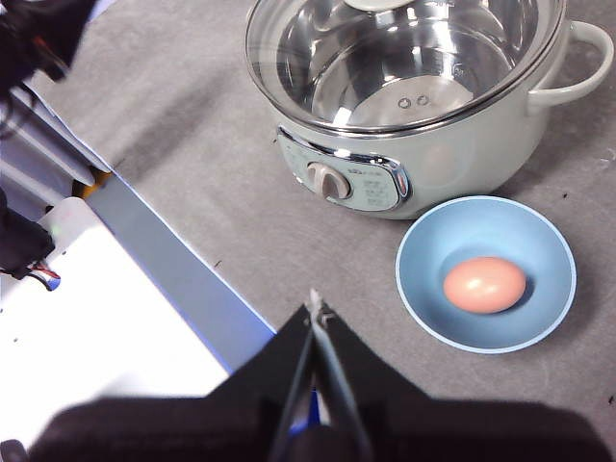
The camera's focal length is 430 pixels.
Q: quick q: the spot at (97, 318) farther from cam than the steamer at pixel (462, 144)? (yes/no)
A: yes
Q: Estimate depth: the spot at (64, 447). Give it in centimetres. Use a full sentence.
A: The camera is separated from the spot at (64, 447) by 5.2 centimetres.
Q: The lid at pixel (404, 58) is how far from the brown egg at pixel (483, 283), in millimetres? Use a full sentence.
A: The straight-line distance between the brown egg at pixel (483, 283) and the lid at pixel (404, 58) is 245 millimetres.
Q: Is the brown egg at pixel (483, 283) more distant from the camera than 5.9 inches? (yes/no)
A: yes
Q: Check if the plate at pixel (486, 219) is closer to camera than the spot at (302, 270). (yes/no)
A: yes
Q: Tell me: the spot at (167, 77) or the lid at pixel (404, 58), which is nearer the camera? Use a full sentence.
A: Of the spot at (167, 77) and the lid at pixel (404, 58), the shallower in depth is the lid at pixel (404, 58).
